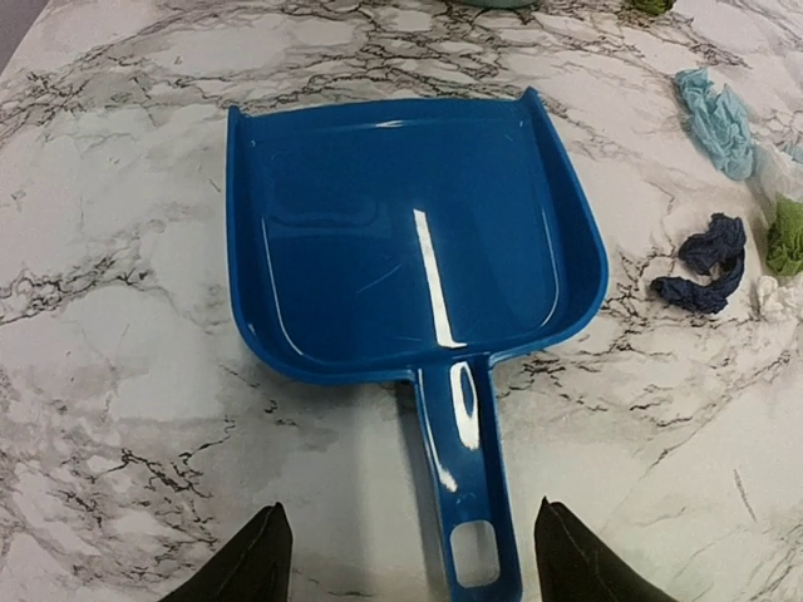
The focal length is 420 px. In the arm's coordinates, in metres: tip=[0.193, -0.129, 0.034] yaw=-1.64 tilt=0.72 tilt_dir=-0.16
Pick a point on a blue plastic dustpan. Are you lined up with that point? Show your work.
Blue plastic dustpan: pixel (414, 238)
Where the gripper would land, going straight down: (406, 509)
Gap right in the picture ~ 0.003 m
Gap up in the picture ~ 0.088 m
Picture right, in the arm's axes = (cos(yaw), sin(yaw)) = (cos(-1.64), sin(-1.64)) = (-0.069, -0.998)
Picture up, in the arm's axes = (-sin(yaw), cos(yaw)) = (0.998, -0.069)
Move = gap right * picture right + gap up * picture up = 0.003 * (-0.069, -0.998) + 0.088 * (0.998, -0.069) = (0.088, -0.009) m
Goal = tip + move = (0.193, -0.129) + (0.088, -0.009) = (0.281, -0.138) m
Length of the move = sqrt(0.088**2 + (-0.009)**2) = 0.088 m
Lined up (within 0.02 m)? 0.088 >= 0.02, so no
